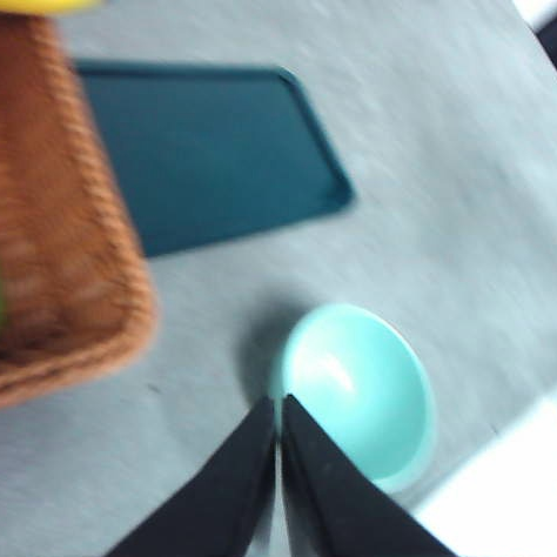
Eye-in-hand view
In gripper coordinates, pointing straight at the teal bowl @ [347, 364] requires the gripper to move down.
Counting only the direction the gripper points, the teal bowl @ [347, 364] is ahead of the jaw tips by 26.6 cm.
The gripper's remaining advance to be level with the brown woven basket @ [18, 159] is 23.8 cm.
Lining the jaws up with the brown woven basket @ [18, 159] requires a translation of 16.5 cm left and 2.6 cm up.
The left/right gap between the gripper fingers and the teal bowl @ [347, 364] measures 5.3 cm right.
